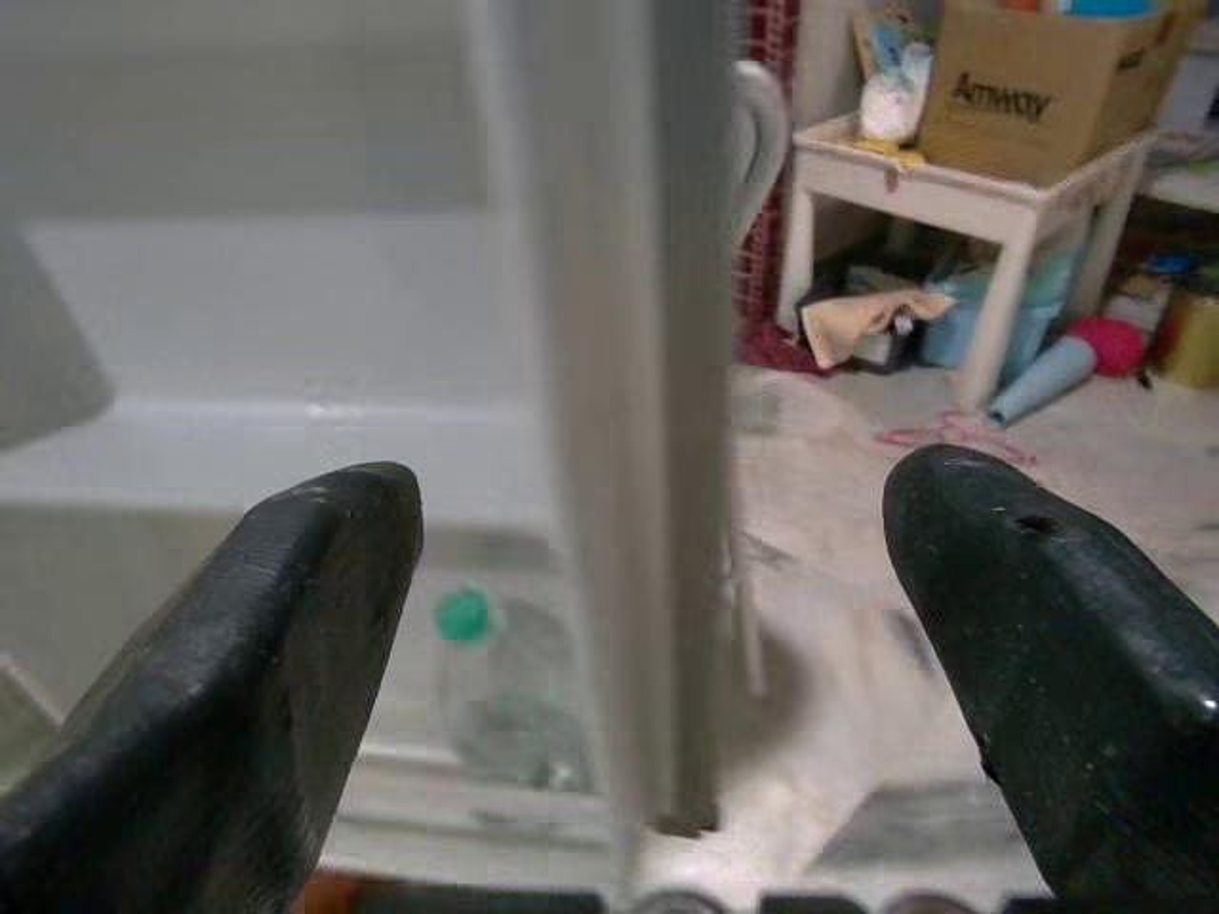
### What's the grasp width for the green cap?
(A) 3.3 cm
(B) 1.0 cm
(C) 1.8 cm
(A)

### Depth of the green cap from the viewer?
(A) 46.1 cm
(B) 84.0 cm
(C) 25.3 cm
(A)

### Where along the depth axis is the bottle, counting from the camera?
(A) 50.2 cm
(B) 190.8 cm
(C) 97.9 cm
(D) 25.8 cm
(A)

